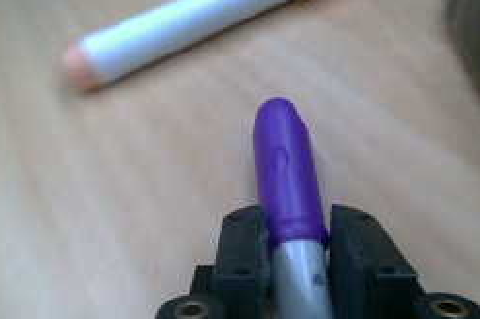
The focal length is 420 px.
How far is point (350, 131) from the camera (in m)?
0.134
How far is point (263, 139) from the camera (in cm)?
10.2
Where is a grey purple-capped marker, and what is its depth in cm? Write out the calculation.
Position in the image: (290, 177)
Edge pixels: (257, 180), (313, 169)
Span in the image = √((313 − 257)² + (180 − 169)²) = 57 px
Real span ≈ 1.3 cm
Depth = focal length × real span ÷ span in the image = 420 × 1.3 ÷ 57 = 9.6 cm
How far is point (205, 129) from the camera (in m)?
0.135
